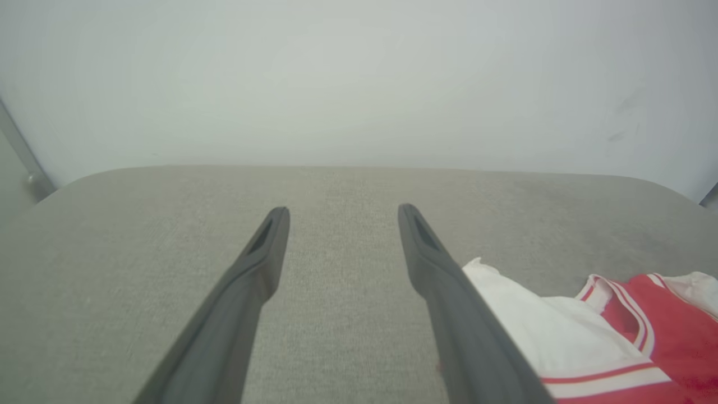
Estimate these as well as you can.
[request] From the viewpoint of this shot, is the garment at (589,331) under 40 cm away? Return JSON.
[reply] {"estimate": true}
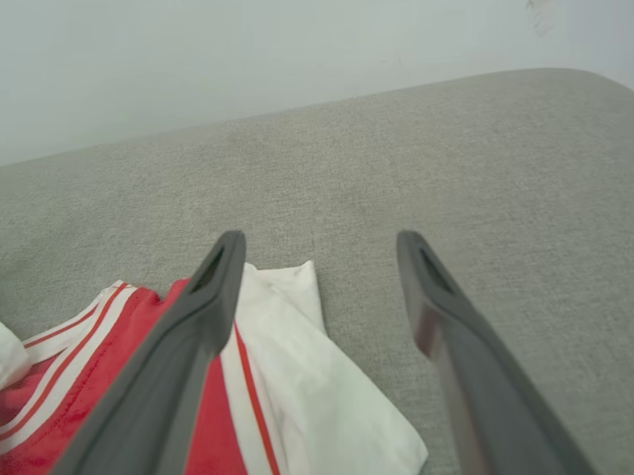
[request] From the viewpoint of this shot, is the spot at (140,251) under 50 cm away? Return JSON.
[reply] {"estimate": true}
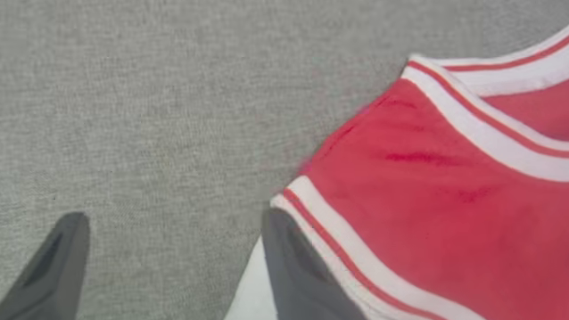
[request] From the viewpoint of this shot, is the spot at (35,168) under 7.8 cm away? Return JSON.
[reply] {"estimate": false}
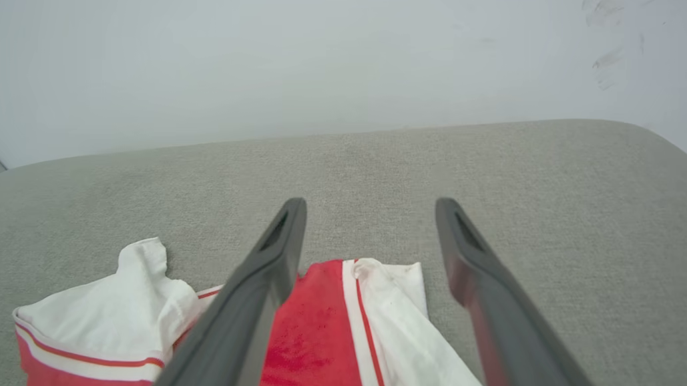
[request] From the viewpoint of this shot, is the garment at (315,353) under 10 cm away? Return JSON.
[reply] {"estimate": false}
